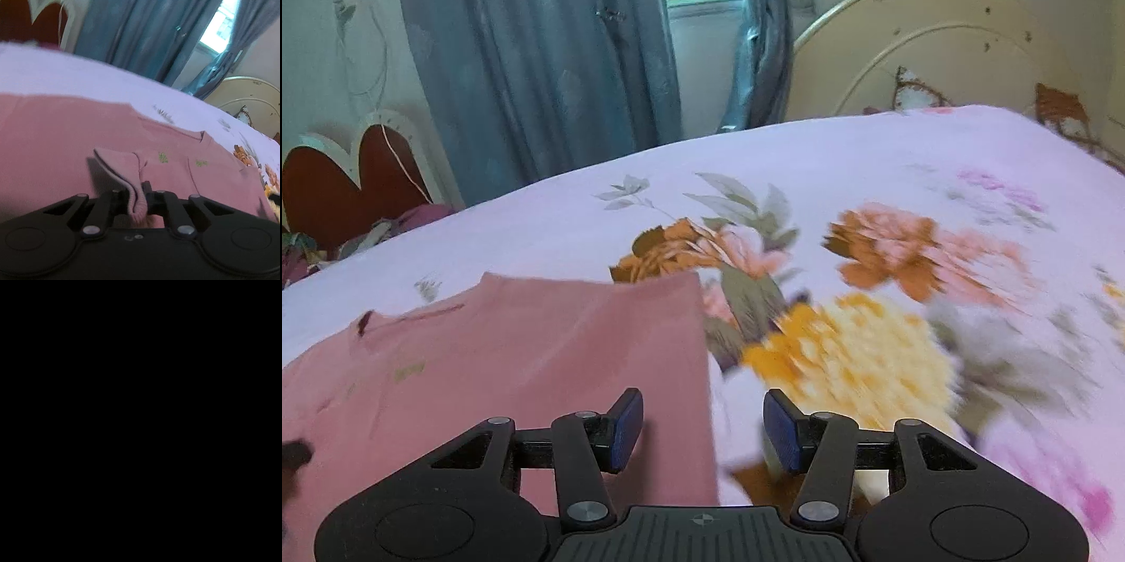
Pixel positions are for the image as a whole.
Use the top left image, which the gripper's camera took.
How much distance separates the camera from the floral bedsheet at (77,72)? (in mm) 314 millimeters
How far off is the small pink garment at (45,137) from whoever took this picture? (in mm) 155 millimeters
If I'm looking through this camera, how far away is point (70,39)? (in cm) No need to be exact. 106 centimeters
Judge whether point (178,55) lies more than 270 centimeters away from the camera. no
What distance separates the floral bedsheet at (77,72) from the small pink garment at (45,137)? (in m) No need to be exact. 0.22 meters
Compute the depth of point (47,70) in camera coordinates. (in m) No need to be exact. 0.28 meters
